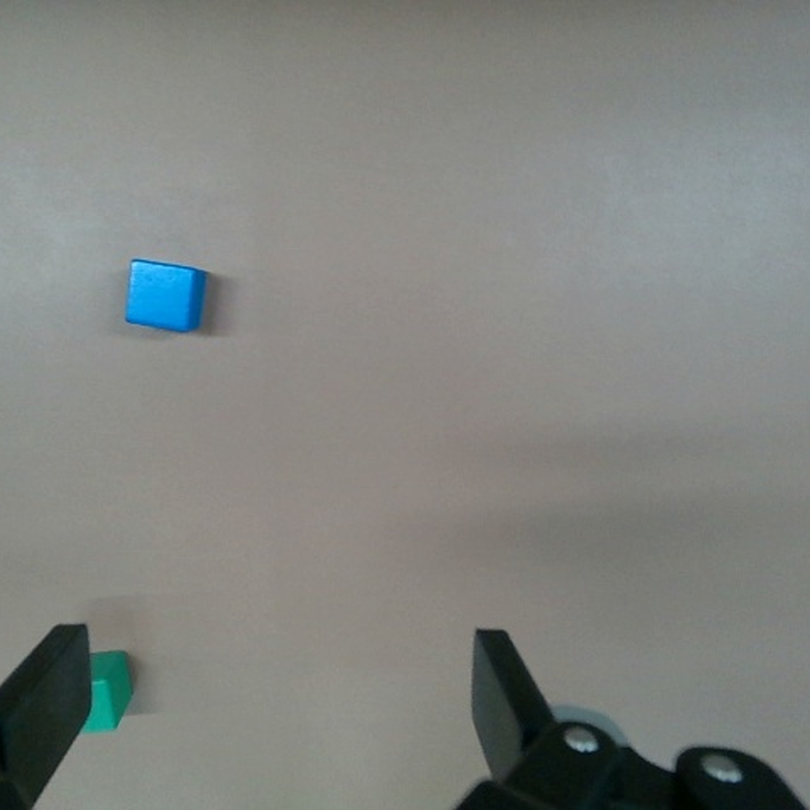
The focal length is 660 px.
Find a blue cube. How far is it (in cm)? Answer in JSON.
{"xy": [166, 297], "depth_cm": 50.2}
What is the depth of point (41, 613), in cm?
59.4
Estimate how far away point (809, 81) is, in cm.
52.7
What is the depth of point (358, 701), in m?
0.610
